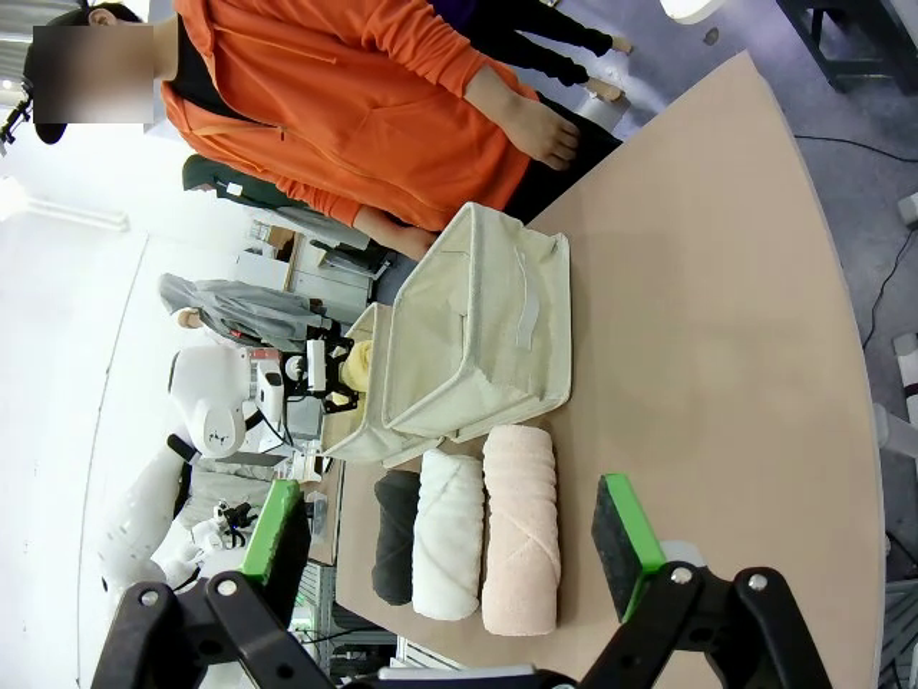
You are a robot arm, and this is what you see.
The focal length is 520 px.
Which of the white towel at (x=451, y=505) and the dark grey towel at (x=396, y=488) is at the greater distance from the camera?
=> The dark grey towel.
3 centimetres: is the pink towel at (x=524, y=556) wider than that? Return a boolean.
=> True
Is the white towel at (x=451, y=505)'s width under 16 centimetres? Return a boolean.
=> True
